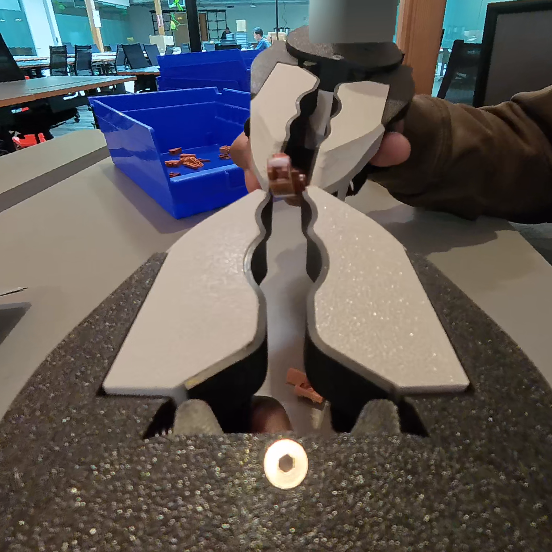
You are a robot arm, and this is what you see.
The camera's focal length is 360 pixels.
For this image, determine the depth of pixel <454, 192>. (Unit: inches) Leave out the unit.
13.0

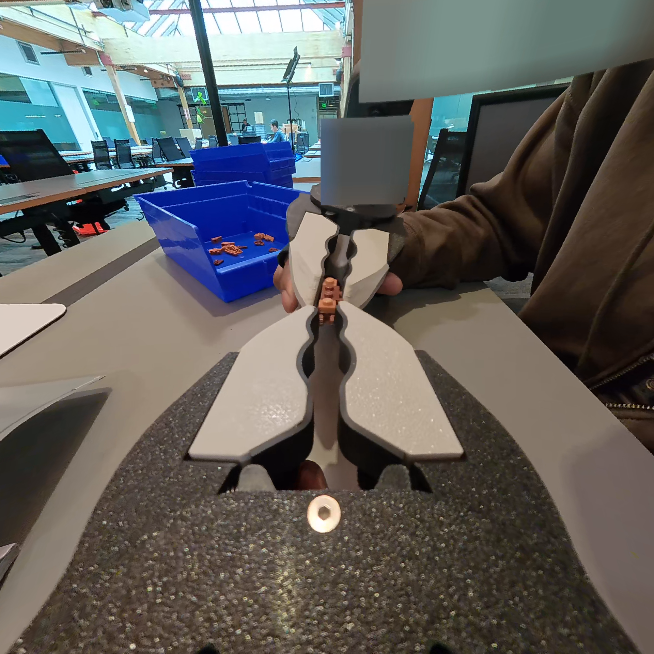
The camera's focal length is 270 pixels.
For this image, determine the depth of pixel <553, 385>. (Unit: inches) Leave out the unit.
9.2

